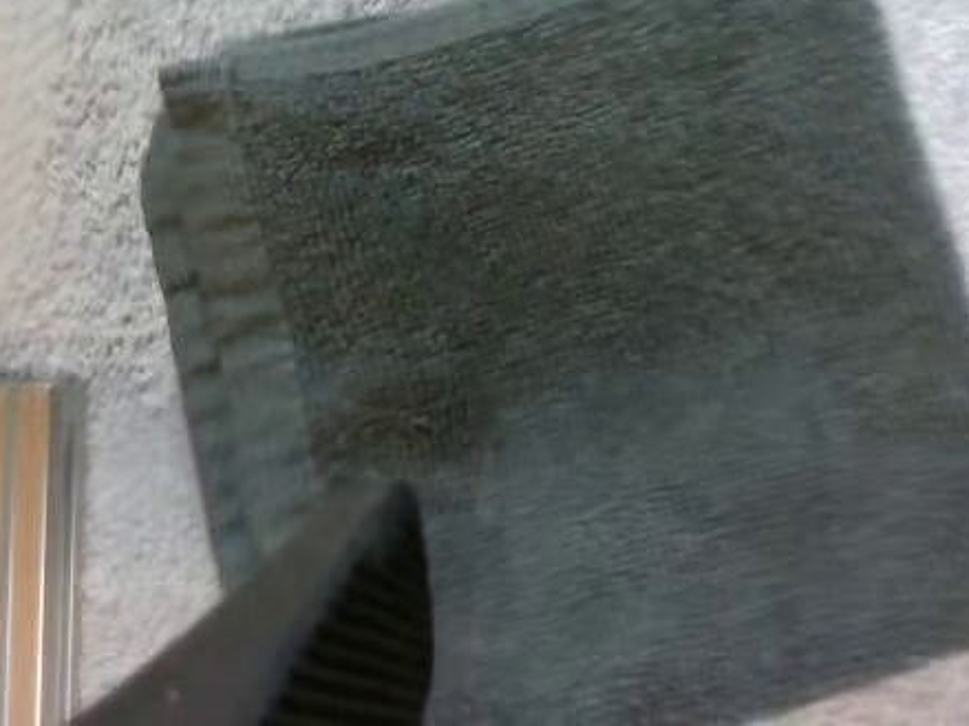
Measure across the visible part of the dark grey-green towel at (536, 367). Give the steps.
Physical span ≈ 14.9 cm
Edges: (199, 471), (948, 241)
Span in pixels = √((948 − 199)² + (471 − 241)²) = 784 px
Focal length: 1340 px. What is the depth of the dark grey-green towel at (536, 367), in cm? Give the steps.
Distance from the camera = focal length × physical span ÷ span in pixels = 1340 × 14.9 ÷ 784 = 25.5 cm
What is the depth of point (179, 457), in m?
0.29
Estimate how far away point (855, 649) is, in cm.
25.9
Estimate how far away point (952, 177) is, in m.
0.29
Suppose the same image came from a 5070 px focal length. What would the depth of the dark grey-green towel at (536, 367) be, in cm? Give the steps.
Distance from the camera = focal length × physical span ÷ span in pixels = 5070 × 14.9 ÷ 784 = 96.4 cm
